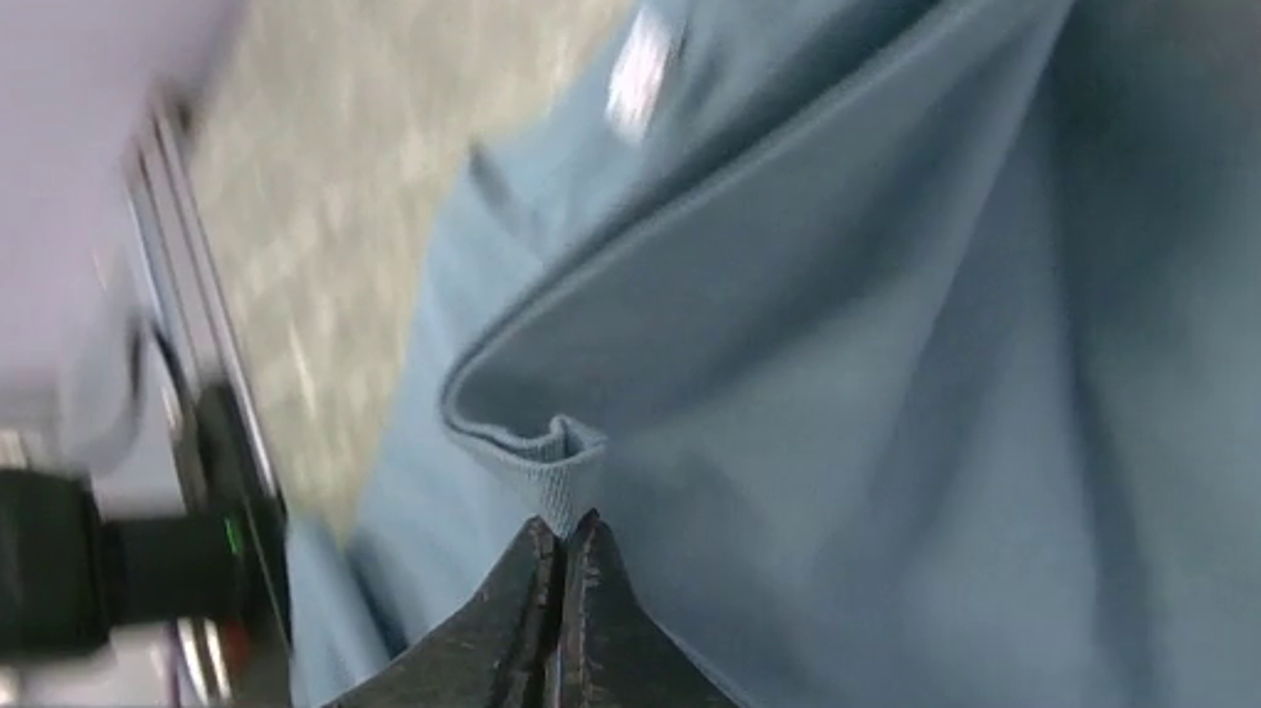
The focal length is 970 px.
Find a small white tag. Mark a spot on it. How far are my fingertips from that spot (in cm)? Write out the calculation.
Where the fingertips would meet: at (567, 539), depth ≈ 14.9 cm
Small white tag: at (640, 72), depth ≈ 28.1 cm
Ahead = object depth - fingertip depth = 28.1 - 14.9 = 13.2 cm
Right of the fingertips ≈ 1.6 cm
Down from the fingertips ≈ -11.9 cm
Distance = √(ahead² + right² + down²) = √(13.2² + 1.6² + (-11.9)²) = 17.8 cm
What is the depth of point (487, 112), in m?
0.345
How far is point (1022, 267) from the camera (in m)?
0.192
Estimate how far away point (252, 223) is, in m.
0.491
